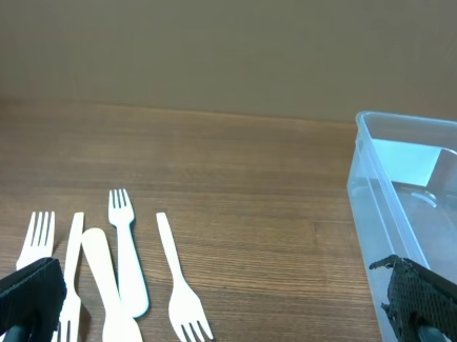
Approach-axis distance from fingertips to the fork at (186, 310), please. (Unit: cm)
approximately 11.6 cm
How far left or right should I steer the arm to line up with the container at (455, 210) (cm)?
right 27.4 cm
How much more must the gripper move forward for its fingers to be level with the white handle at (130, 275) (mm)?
approximately 146 mm
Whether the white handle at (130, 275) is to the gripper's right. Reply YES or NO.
NO
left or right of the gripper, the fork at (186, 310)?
left
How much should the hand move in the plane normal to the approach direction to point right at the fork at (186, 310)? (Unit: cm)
left 3.2 cm, then down 15.8 cm
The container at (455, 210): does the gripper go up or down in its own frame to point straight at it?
down
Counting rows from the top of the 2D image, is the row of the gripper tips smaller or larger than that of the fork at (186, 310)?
smaller
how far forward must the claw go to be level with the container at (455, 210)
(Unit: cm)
approximately 26.6 cm
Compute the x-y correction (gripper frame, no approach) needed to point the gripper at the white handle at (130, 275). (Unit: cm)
left 8.4 cm, then down 15.1 cm
